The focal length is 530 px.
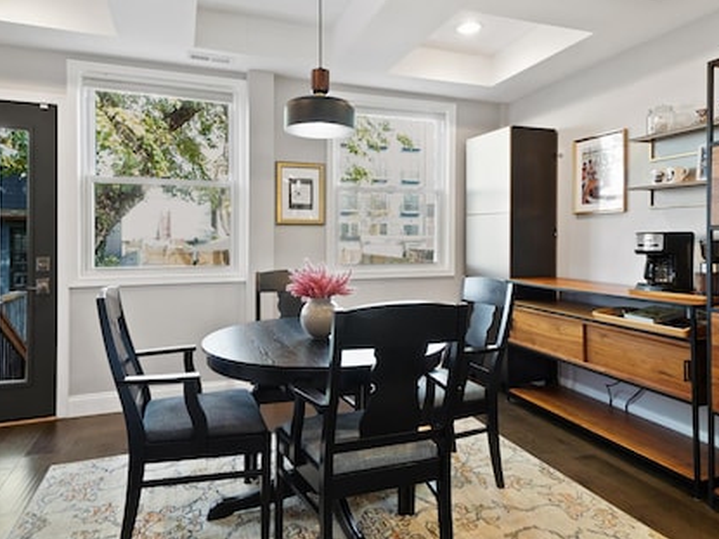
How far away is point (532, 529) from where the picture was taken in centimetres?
237

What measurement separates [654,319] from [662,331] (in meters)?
0.09

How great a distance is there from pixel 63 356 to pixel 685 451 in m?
3.99

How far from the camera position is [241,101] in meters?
4.19

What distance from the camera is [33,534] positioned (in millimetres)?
2358

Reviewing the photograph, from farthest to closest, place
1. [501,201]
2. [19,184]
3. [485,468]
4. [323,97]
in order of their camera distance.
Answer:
[501,201], [19,184], [485,468], [323,97]

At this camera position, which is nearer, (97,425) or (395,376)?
(395,376)

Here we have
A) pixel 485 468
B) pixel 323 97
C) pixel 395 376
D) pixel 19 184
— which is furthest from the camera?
pixel 19 184

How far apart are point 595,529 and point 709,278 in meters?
1.25

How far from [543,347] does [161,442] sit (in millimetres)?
2602

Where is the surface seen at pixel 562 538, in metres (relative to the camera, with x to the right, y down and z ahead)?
(0.87, 1.14, 2.30)

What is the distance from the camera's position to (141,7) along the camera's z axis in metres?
3.00

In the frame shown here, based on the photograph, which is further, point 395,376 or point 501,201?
point 501,201

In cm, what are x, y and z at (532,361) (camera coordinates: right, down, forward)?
(136, 72, 417)

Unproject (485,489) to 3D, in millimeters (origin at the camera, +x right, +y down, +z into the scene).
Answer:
(643, 1112, 2730)

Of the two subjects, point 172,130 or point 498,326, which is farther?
point 172,130

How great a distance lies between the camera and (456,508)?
253 centimetres

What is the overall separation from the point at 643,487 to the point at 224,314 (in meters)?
3.02

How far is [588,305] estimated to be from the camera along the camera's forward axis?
3798mm

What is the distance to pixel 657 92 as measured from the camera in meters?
3.38

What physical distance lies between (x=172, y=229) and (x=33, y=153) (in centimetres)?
104

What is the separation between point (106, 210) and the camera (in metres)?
3.95

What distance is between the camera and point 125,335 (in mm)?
2472
